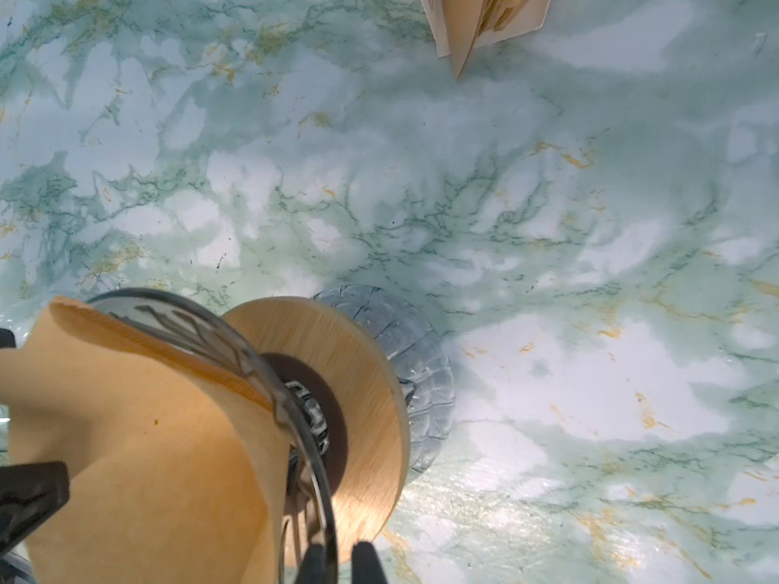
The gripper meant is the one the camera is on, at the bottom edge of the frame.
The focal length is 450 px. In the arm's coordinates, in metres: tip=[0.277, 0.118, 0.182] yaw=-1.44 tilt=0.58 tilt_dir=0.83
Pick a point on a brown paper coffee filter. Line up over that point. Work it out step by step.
Brown paper coffee filter: pixel (157, 552)
Spot straight below the gripper: (411, 454)
Offset right in the picture ≈ -0.068 m
Offset up in the picture ≈ -0.022 m
Picture right, in the arm's axes = (cos(yaw), sin(yaw)) = (cos(-1.44), sin(-1.44)) = (0.130, -0.991)
Picture up, in the arm's axes = (-sin(yaw), cos(yaw)) = (0.991, 0.130)
Move = offset right · picture right + offset up · picture up = -0.068 · (0.130, -0.991) + (-0.022) · (0.991, 0.130) = (-0.031, 0.065) m
Goal = tip + move = (0.277, 0.118) + (-0.031, 0.065) = (0.246, 0.183) m
Length of the move = √((-0.031)² + 0.065²) = 0.072 m
Lined up before the move (within 0.02 m)? 0.072 ≥ 0.02, so no
